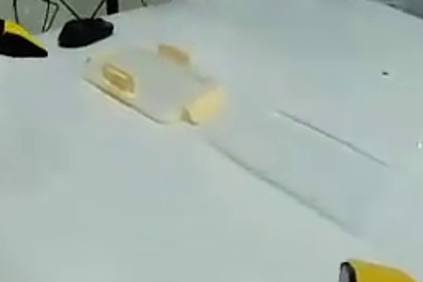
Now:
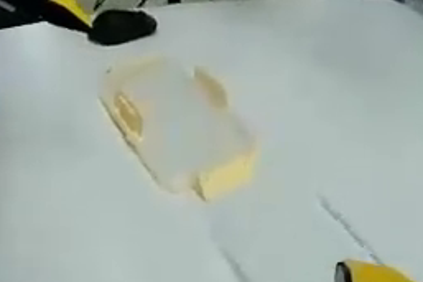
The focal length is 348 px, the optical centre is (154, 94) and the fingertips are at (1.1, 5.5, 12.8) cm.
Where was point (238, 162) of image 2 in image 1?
[213, 94]
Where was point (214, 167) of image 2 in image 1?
[195, 100]
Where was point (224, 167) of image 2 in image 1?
[203, 98]
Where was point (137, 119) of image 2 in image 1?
[129, 81]
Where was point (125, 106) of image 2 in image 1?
[116, 74]
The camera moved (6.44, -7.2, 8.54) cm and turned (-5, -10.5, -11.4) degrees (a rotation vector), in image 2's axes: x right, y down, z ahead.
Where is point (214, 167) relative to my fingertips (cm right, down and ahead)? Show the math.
Same point in image 1: (195, 100)
Lens distortion: small
With the camera's turn undone = (195, 100) rotated by (5, 10.5, 11.4) degrees = (263, 84)
Parallax in y = 84 - 167 = -83 px
Pixels from centre = 84 - 94 = -10 px
Depth = (focal length × move down - pixels from centre × move ahead) / parallax = (348 × (-7.2) - (-10) × 8.54) / (-83) = (-2505.6 - (-85.4)) / (-83) = -2420.2 / (-83) = 29.2 cm
Right of the camera ≈ 5.2 cm
Down from the camera ≈ 6.3 cm
Offset = (right, down, depth) - fingertips = (5.2, 6.3, 29.2) - (1.1, 5.5, 12.8) = (4.1, 0.8, 16.4) cm
Would closing now pinch that exact spot? no
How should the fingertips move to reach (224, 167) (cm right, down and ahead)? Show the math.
Same point in image 1: (203, 98)
Lens distortion: small
With the camera's turn undone = (203, 98) rotated by (5, 10.5, 11.4) degrees = (271, 84)
Parallax in y = 84 - 167 = -83 px
Pixels from centre = 84 - 94 = -10 px
Depth = (focal length × move down - pixels from centre × move ahead) / parallax = (348 × (-7.2) - (-10) × 8.54) / (-83) = (-2505.6 - (-85.4)) / (-83) = -2420.2 / (-83) = 29.2 cm
Right of the camera ≈ 6.0 cm
Down from the camera ≈ 6.3 cm
Offset = (right, down, depth) - fingertips = (6.0, 6.3, 29.2) - (1.1, 5.5, 12.8) = (4.9, 0.8, 16.4) cm
Would closing now pinch that exact spot? no
